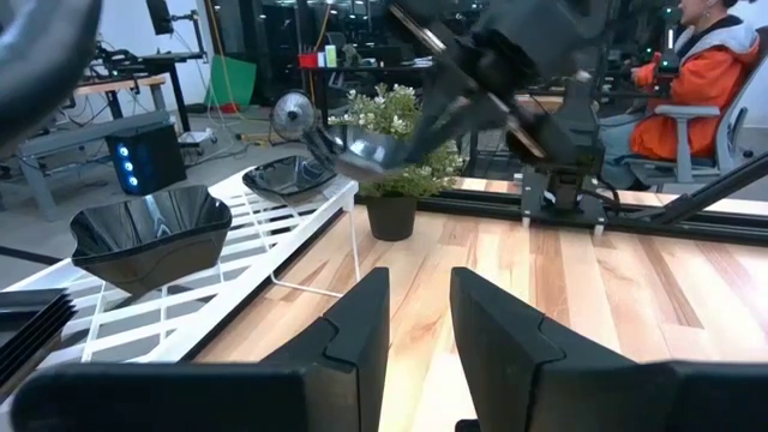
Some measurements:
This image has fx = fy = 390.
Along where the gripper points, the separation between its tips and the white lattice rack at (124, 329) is 9.0 cm.
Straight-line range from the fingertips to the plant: 42.6 cm.
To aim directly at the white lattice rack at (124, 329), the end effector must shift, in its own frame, down.
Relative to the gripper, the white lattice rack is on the left.
